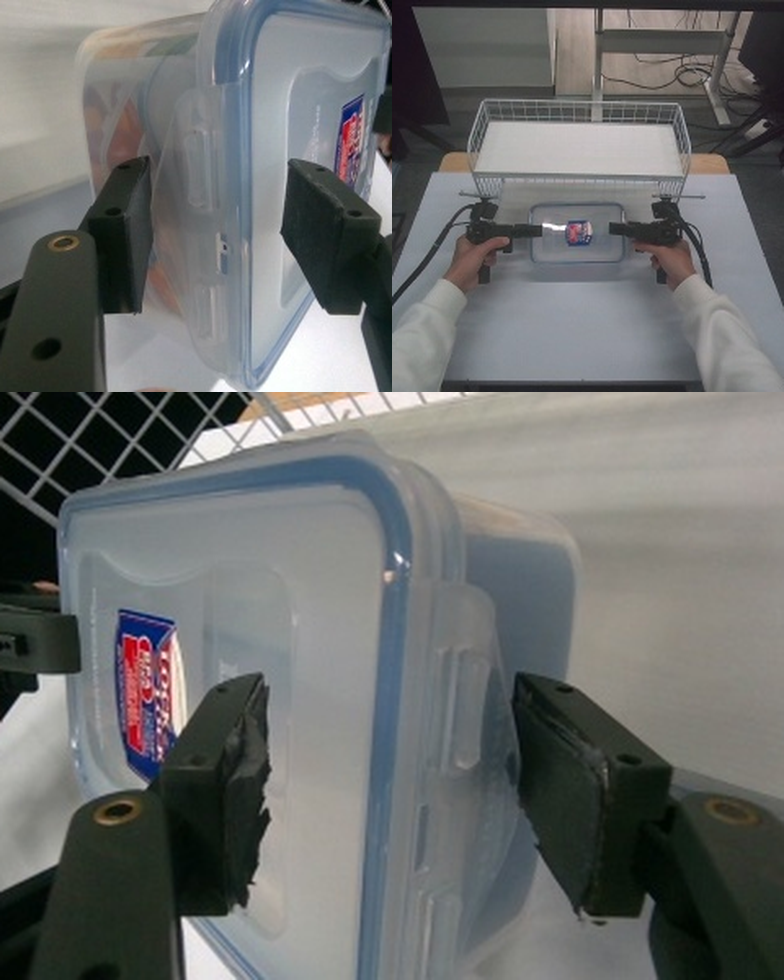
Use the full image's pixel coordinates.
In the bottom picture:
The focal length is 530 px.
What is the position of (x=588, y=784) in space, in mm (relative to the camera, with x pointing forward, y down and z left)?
(74, 13, -26)

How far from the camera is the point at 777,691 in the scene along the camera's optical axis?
0.451ft

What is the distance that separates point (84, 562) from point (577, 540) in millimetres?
186

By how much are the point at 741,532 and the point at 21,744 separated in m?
0.46

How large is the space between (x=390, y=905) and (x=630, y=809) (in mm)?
40

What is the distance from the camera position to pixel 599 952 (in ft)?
0.47

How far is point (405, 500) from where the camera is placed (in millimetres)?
77

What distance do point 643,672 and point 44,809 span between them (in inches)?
13.78

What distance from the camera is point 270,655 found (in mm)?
107

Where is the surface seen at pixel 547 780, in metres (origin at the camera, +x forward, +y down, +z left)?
(0.086, 0.015, -0.024)

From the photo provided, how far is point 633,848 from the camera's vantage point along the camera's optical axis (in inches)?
2.82

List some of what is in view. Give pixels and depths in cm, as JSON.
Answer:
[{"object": "container", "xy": [231, 549], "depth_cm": 11.7}]

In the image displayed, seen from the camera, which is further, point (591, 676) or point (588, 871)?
point (591, 676)

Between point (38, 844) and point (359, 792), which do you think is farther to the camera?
point (38, 844)

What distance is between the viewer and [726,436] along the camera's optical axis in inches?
6.95

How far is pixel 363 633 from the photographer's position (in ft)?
0.27

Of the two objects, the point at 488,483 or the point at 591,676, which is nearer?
the point at 591,676

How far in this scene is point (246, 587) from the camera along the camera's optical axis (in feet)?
0.37
